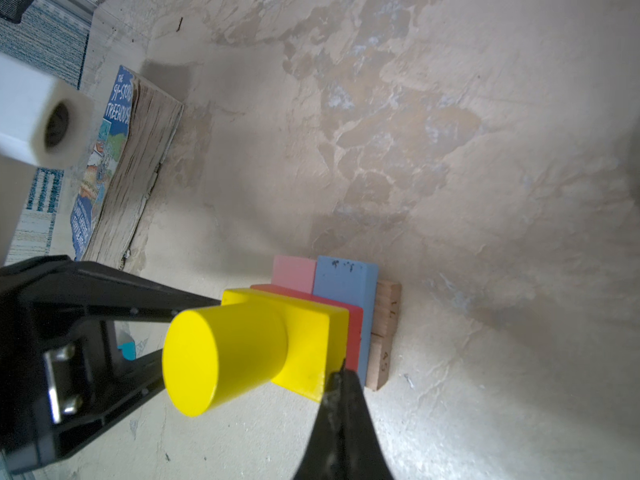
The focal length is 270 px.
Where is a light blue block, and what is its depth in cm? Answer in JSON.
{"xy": [345, 279], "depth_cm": 12.9}
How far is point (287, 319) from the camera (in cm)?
10.6
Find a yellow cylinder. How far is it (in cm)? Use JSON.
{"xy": [225, 349], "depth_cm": 8.2}
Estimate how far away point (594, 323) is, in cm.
10.5
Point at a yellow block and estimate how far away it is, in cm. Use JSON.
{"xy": [316, 322], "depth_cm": 10.1}
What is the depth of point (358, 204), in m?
0.164
